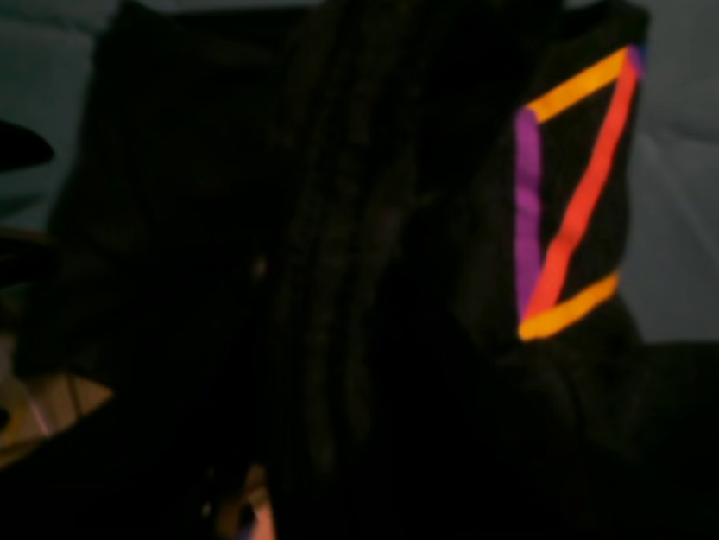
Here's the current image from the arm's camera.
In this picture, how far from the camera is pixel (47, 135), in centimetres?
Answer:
27.3 cm
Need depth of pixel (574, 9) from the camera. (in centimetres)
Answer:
18.6 cm
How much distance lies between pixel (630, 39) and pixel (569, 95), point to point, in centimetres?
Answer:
3.4 cm
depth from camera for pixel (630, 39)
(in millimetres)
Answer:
173 mm
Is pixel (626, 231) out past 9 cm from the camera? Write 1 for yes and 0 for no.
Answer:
1
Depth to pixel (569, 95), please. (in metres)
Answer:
0.165 m
